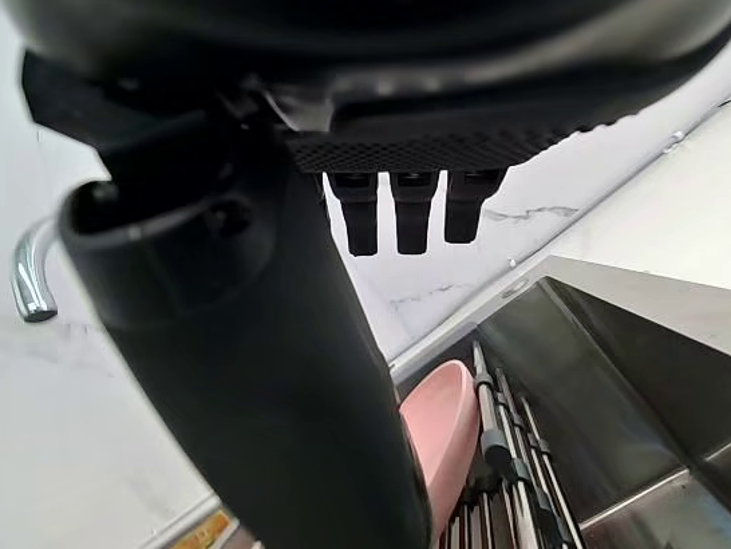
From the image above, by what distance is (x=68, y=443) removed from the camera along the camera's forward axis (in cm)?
68.6

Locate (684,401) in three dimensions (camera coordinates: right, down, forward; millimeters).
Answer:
(162, 65, 196)

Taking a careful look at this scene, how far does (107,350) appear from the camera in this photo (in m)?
0.642

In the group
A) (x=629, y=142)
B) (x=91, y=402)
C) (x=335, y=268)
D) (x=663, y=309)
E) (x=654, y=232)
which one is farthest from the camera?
(x=91, y=402)

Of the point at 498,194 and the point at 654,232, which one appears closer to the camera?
the point at 654,232

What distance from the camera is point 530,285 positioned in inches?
13.47

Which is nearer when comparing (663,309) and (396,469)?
(396,469)

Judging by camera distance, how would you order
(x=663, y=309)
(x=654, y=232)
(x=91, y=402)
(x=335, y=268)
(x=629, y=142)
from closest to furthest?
(x=335, y=268)
(x=663, y=309)
(x=654, y=232)
(x=629, y=142)
(x=91, y=402)

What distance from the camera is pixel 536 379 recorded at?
33.9 cm

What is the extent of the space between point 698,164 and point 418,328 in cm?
35.4

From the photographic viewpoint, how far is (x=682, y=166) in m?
0.404

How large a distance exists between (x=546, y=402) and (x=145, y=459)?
0.624m

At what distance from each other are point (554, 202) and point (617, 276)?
29.8 cm

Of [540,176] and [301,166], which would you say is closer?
[301,166]

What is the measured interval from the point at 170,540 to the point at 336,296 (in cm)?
61.7

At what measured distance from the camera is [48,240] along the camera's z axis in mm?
349

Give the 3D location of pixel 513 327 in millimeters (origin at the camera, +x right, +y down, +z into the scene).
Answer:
(129, 47, 345)

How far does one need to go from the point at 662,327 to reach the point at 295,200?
146 mm

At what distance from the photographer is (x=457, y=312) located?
1.678 ft

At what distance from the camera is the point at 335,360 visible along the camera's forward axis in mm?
64

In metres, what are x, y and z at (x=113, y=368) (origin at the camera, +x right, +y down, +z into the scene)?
(-0.392, 0.147, 0.644)

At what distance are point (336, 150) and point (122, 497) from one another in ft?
2.693

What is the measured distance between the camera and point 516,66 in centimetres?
4.7
